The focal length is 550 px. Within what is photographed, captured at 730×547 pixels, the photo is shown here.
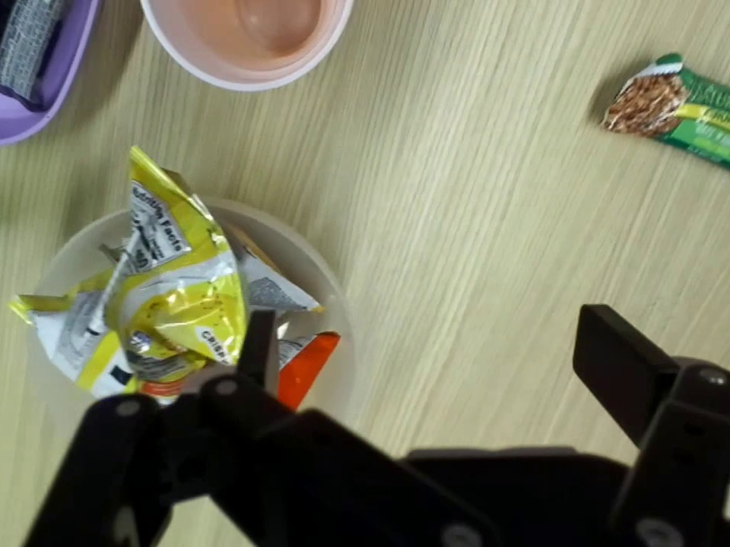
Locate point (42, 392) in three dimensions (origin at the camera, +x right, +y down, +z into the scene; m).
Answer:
(-0.201, 0.074, 0.333)

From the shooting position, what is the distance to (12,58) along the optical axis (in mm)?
313

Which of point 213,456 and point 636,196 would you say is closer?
point 213,456

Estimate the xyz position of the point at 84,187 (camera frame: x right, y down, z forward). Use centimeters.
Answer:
(-19.5, -6.0, 37.2)

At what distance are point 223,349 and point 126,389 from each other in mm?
50

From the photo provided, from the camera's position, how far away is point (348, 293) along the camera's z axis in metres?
0.407

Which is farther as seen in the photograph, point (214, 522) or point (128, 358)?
point (214, 522)

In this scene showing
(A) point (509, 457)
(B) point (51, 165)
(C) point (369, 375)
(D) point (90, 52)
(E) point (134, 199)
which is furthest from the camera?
(C) point (369, 375)

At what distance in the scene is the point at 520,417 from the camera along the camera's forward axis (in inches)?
17.66

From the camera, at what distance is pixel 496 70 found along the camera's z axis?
0.356 meters

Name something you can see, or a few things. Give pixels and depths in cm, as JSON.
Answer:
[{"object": "translucent white bowl", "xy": [344, 357], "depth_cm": 37.7}, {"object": "orange wrapper", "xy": [306, 368], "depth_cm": 34.6}, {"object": "green granola bar packet", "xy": [721, 122], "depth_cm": 34.8}]

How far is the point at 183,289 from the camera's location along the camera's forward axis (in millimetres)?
267

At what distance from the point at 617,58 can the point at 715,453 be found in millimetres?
331

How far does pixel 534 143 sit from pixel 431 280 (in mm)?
115

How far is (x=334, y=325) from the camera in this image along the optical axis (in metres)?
0.406

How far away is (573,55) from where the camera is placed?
1.165ft

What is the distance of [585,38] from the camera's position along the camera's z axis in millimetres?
352

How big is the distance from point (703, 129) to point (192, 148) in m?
0.319
